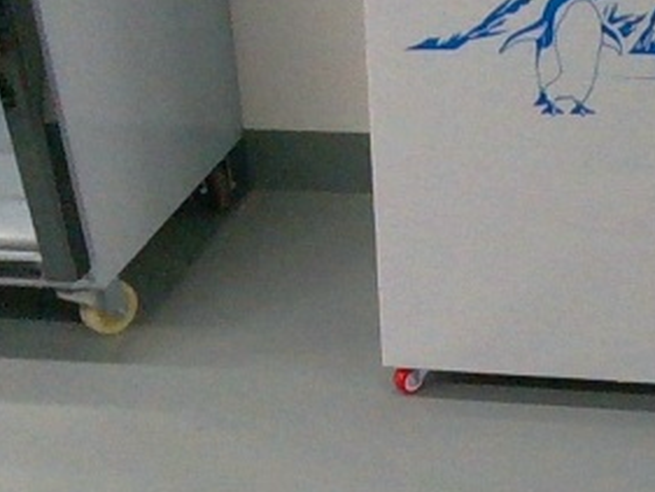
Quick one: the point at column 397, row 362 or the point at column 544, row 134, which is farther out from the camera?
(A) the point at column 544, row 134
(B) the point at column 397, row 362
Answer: B
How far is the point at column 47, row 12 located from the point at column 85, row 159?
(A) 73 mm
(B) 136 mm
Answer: B
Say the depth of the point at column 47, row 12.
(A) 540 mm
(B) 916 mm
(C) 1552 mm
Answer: B
